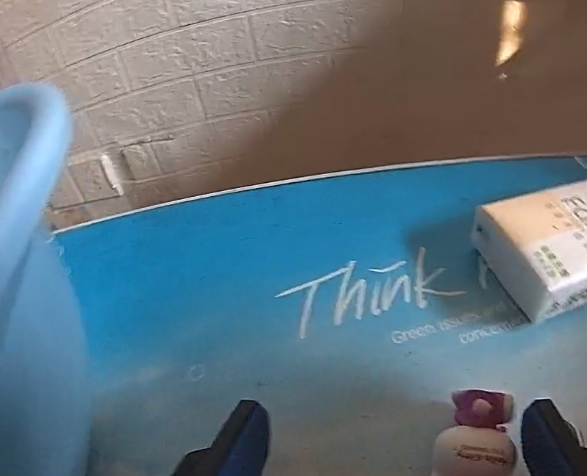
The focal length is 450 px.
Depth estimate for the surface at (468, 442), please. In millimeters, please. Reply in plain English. 98 mm.
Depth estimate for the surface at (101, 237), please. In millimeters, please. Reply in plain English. 226 mm.
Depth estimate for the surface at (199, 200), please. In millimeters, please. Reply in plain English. 229 mm.
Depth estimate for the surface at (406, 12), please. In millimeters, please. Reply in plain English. 518 mm.
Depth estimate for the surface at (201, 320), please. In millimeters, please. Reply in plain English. 171 mm.
